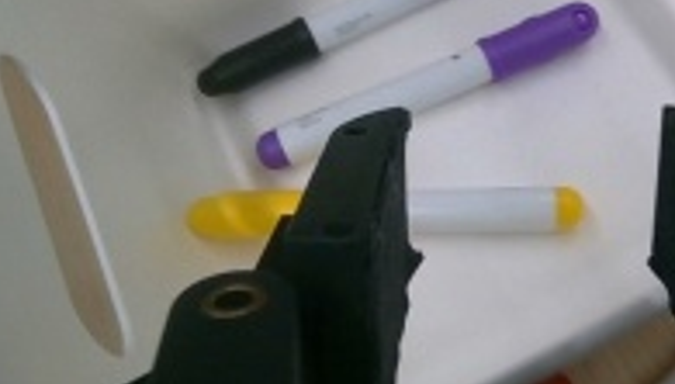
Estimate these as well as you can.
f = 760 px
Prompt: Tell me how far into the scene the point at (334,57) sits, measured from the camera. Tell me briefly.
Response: Around 28.9 cm.

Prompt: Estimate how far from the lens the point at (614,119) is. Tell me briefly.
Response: 26.5 cm or so.

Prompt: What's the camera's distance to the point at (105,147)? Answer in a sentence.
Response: It's about 23.3 cm away.

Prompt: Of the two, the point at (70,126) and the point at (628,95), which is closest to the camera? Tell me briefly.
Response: Closer: the point at (70,126)

